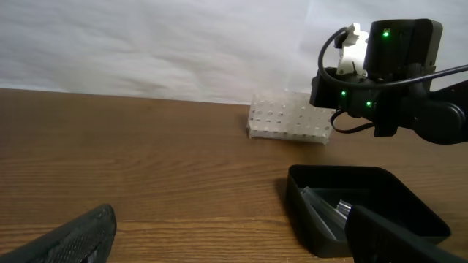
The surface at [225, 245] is 0.0cm above the table.
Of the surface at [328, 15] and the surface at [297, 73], the surface at [328, 15] is higher.
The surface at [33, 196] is 0.0cm above the table.
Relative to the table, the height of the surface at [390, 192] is 1.9cm.
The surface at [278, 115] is 6.0cm above the table.
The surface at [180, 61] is 10.4cm above the table.
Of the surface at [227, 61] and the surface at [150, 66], the surface at [227, 61] is higher.
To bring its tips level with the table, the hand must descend 18.0cm.
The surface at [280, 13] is 23.8cm above the table.
